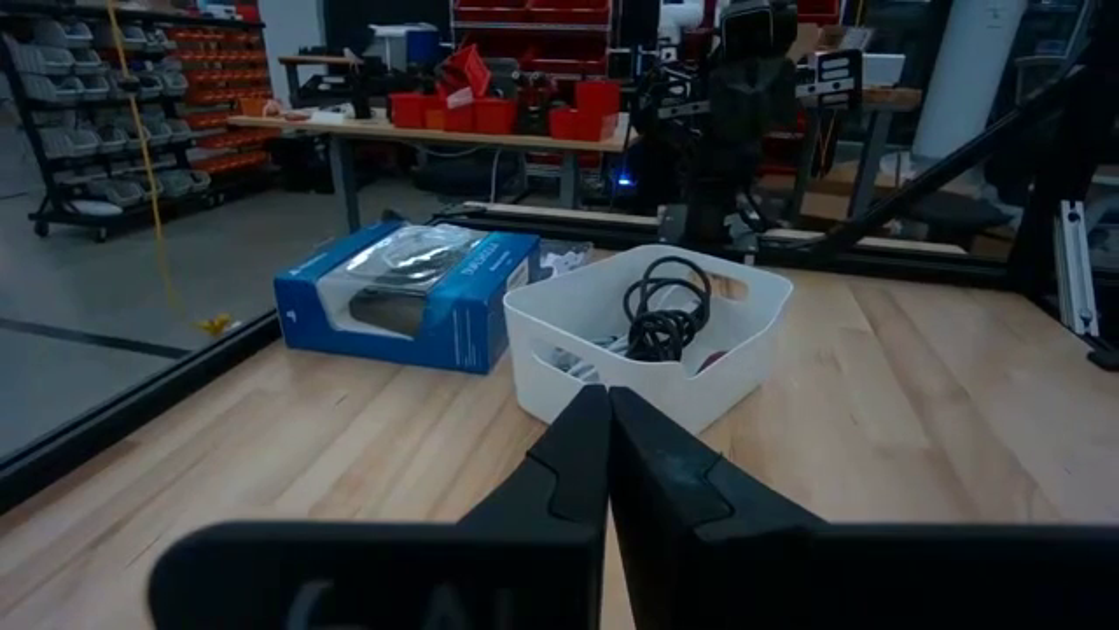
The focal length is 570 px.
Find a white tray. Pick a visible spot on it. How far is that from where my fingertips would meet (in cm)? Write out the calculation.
Where the fingertips would meet: pixel (616, 419), depth ~ 11.0 cm
White tray: pixel (604, 359), depth ~ 35.1 cm
Ahead = object depth - fingertip depth = 35.1 - 11.0 = 24.1 cm
Right of the fingertips ~ 1.5 cm
Down from the fingertips ~ 0.5 cm
Straight-line distance = sqrt(ahead**2 + right**2 + down**2) = sqrt(24.1**2 + 1.5**2 + 0.5**2) = 24.2 cm
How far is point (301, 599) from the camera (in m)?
0.03
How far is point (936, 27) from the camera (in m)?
4.04
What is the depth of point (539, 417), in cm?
39.7
